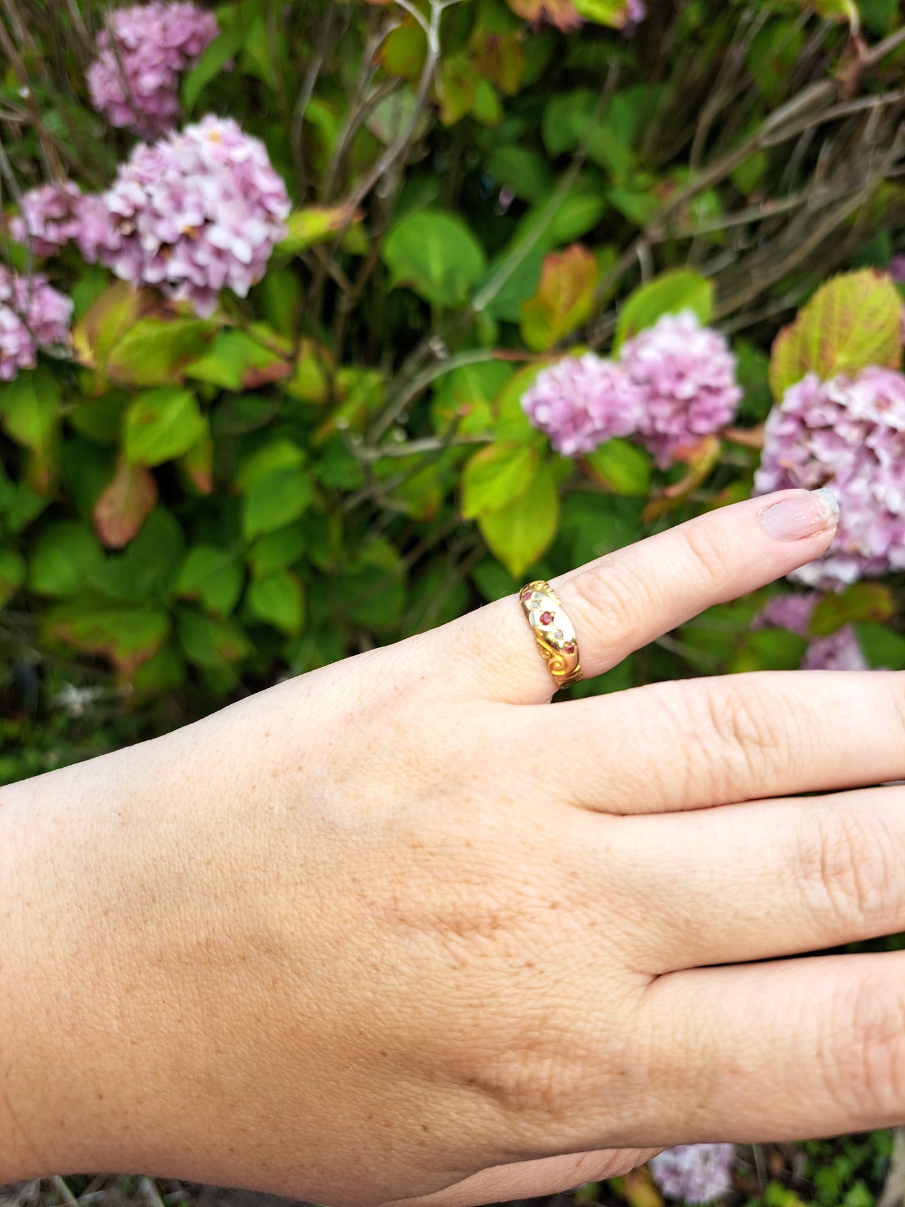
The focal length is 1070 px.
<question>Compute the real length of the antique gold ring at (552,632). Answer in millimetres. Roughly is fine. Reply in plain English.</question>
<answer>The physical length of the antique gold ring at (552,632) comes to roughly 18 mm.</answer>
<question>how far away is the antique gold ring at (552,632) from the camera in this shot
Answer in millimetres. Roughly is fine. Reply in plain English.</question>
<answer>The antique gold ring at (552,632) appears at a camera distance of 175 mm.</answer>
